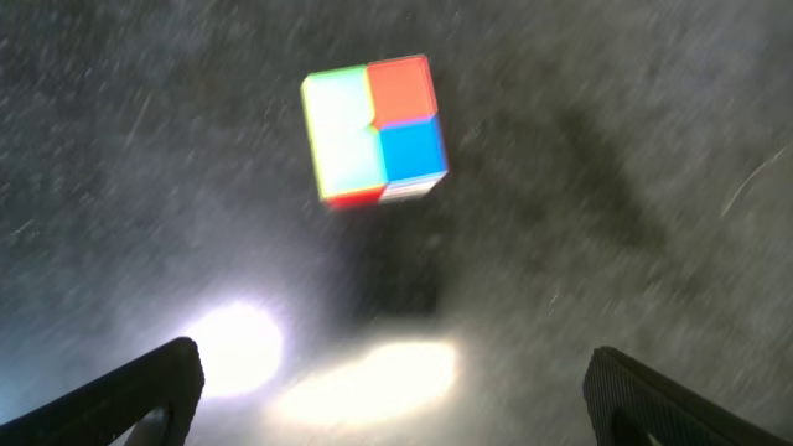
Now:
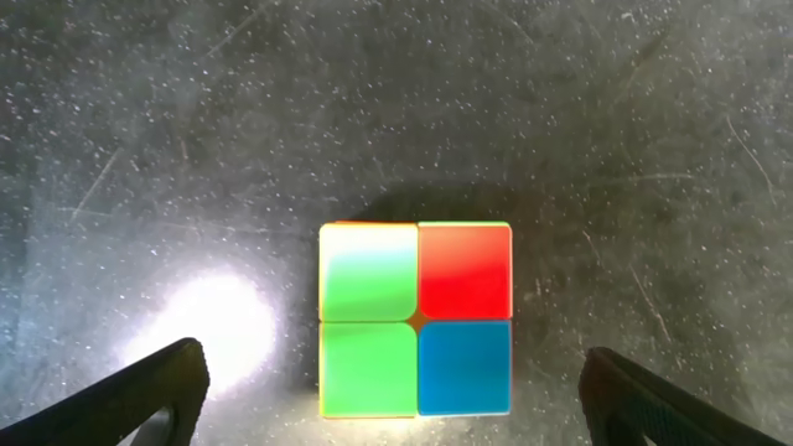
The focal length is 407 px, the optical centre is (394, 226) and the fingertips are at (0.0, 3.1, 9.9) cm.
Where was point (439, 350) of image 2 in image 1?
[392, 142]
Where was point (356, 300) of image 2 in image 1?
[333, 118]
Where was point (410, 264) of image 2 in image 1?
[365, 90]
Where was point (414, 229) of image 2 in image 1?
[364, 68]
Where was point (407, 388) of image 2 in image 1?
[376, 168]
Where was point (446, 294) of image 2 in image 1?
[391, 106]
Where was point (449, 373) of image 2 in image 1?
[401, 154]
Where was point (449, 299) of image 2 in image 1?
[393, 109]
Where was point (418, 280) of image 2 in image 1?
[371, 100]
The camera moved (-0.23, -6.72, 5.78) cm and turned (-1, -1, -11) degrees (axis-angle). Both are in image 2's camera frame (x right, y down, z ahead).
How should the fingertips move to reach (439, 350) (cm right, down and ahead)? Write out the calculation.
Match in image 1: (392, 142)
Lens distortion: small
With the camera's turn undone = (392, 142) rotated by (1, 1, 11) degrees = (416, 136)
Disparity in y = 136 − 350 = -214 px
Pixels from centre = 136 − 226 = -90 px
Depth = (focal length × move down − pixels from centre × move ahead) / disparity = (407 × (-6.72) − (-90) × 5.78) / (-214) = (-2735.04 − (-520.2)) / (-214) = -2214.84 / (-214) = 10.3 cm
Right of the camera = (x − centre x) × depth / focal length = (439 − 394) × 10.3 / 407 = 1.1 cm
Down from the camera = (y − centre y) × depth / focal length = (350 − 226) × 10.3 / 407 = 3.1 cm
Offset = (right, down, depth) − fingertips = (1.1, 3.1, 10.3) − (0.0, 3.1, 9.9) = (1.1, 0.0, 0.4) cm
Between the fingers? yes
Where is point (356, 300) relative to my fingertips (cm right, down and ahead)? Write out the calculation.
Match in image 1: (333, 118)
Lens distortion: small
With the camera's turn undone = (333, 118) rotated by (1, 1, 11) degrees = (362, 102)
Disparity in y = 102 − 300 = -198 px
Pixels from centre = 102 − 226 = -124 px
Depth = (focal length × move down − pixels from centre × move ahead) / disparity = (407 × (-6.72) − (-124) × 5.78) / (-198) = (-2735.04 − (-716.72)) / (-198) = -2018.32 / (-198) = 10.2 cm
Right of the camera = (x − centre x) × depth / focal length = (356 − 394) × 10.2 / 407 = -1.0 cm
Down from the camera = (y − centre y) × depth / focal length = (300 − 226) × 10.2 / 407 = 1.9 cm
Offset = (right, down, depth) − fingertips = (-1.0, 1.9, 10.2) − (0.0, 3.1, 9.9) = (-1.0, -1.2, 0.3) cm
Between the fingers? maybe
